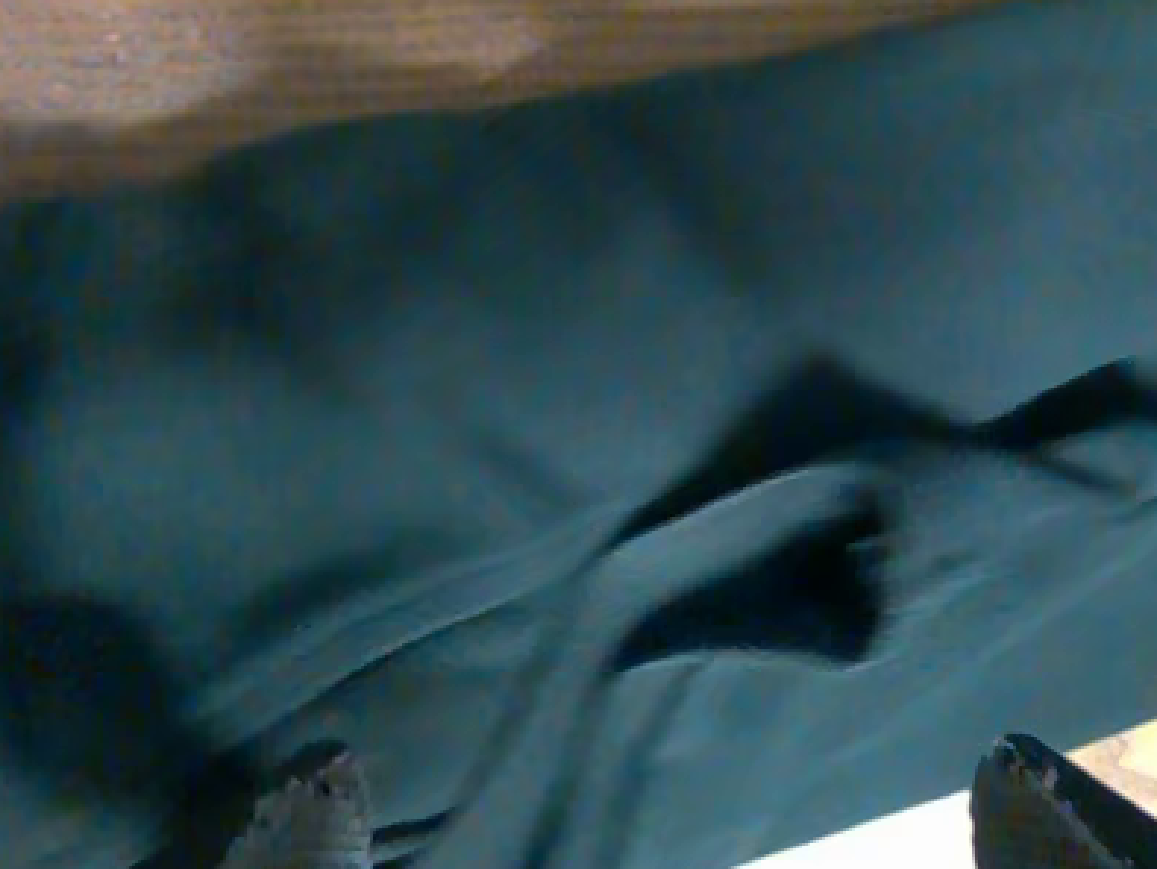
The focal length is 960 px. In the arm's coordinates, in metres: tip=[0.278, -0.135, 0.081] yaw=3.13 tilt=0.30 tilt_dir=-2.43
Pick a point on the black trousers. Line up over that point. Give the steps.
Black trousers: pixel (697, 480)
Spot straight below the gripper: (565, 521)
Error right in the image ≈ 0.025 m
Error up in the image ≈ 0.006 m
Image right, in the arm's axes = (cos(yaw), sin(yaw)) = (cos(3.13), sin(3.13)) = (-1.000, 0.012)
Image up, in the arm's axes = (-sin(yaw), cos(yaw)) = (-0.012, -1.000)
Move = error right × image right + error up × image up = 0.025 × (-1.000, 0.012) + 0.006 × (-0.012, -1.000) = (-0.025, -0.006) m
Goal = tip + move = (0.278, -0.135) + (-0.025, -0.006) = (0.253, -0.141) m
Length of the move = √((-0.025)² + (-0.006)²) = 0.026 m
Lined up already (within 0.02 m)? 0.026 ≥ 0.02, so no
